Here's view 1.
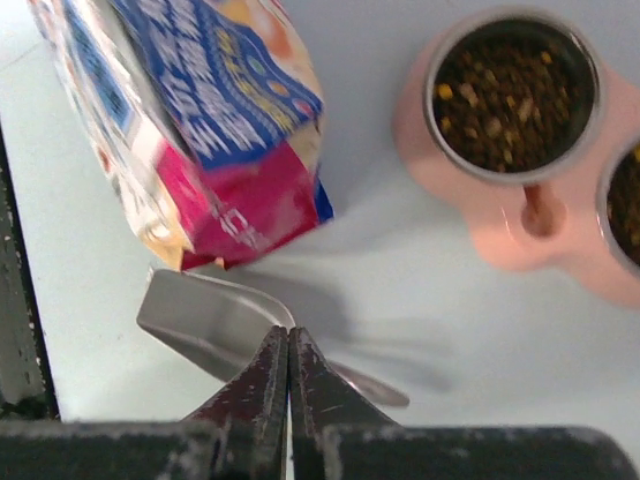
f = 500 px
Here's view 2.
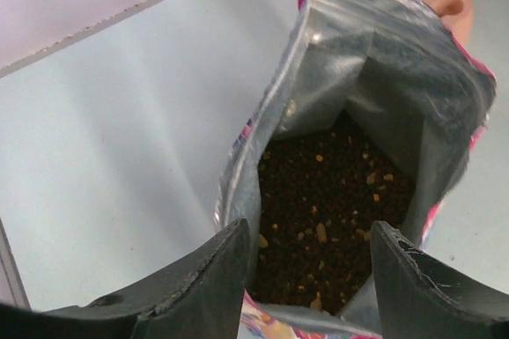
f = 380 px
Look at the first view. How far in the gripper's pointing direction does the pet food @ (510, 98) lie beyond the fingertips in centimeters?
26.6 centimeters from the fingertips.
